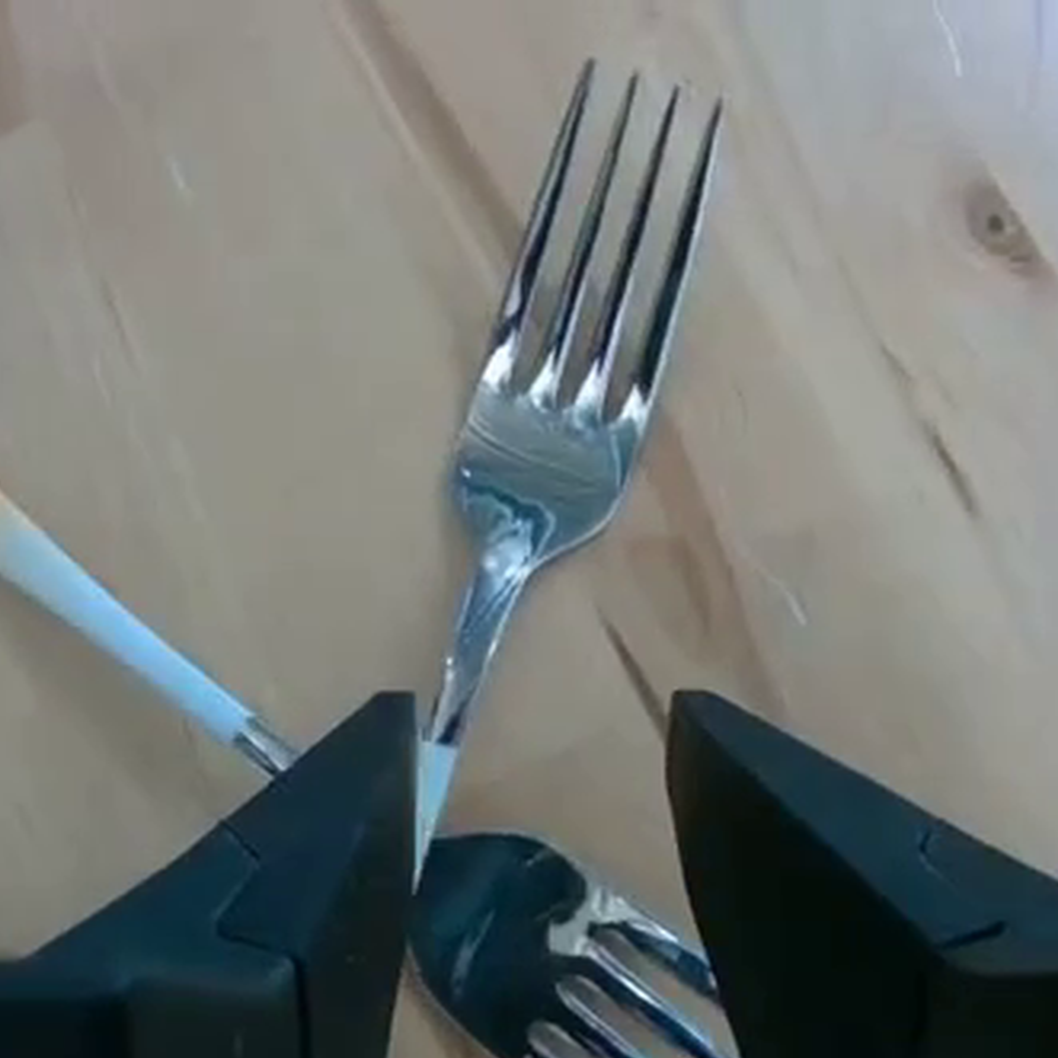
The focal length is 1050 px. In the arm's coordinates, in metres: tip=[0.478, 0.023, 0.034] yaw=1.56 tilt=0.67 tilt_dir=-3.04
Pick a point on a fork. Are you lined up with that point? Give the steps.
Fork: pixel (548, 452)
Spot straight below the gripper: (567, 775)
Error right in the picture: about -0.002 m
Error up in the picture: about 0.047 m
Picture right, in the arm's axes = (cos(yaw), sin(yaw)) = (cos(1.56), sin(1.56)) = (0.011, 1.000)
Picture up, in the arm's axes = (-sin(yaw), cos(yaw)) = (-1.000, 0.011)
Move = error right * picture right + error up * picture up = -0.002 * (0.011, 1.000) + 0.047 * (-1.000, 0.011) = (-0.047, -0.001) m
Goal = tip + move = (0.478, 0.023) + (-0.047, -0.001) = (0.431, 0.022) m
Length of the move = sqrt((-0.047)^2 + (-0.001)^2) = 0.047 m
Lined up (within 0.02 m)? 0.047 >= 0.02, so no
